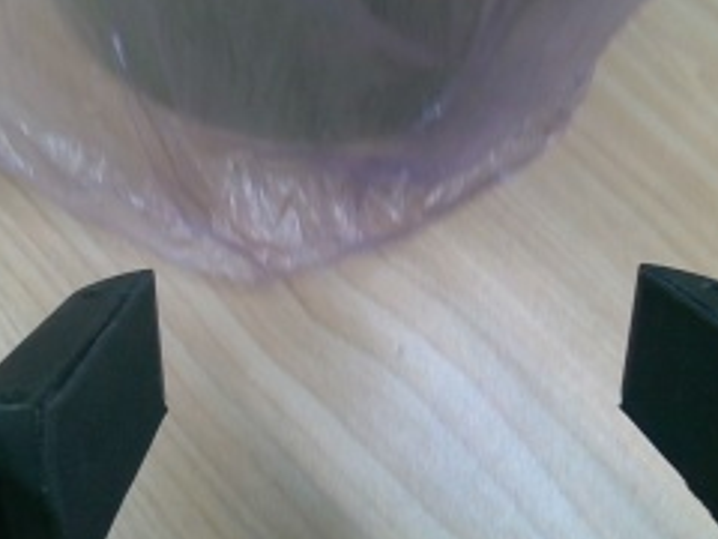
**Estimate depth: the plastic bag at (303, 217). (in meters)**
Roughly 0.182m.

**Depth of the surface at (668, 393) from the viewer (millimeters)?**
Roughly 88mm.

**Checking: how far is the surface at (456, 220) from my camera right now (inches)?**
Roughly 7.7in.

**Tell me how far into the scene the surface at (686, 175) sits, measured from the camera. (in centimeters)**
Roughly 22.6cm.

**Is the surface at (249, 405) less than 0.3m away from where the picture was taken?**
Yes.

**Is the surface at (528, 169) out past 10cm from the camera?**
Yes.

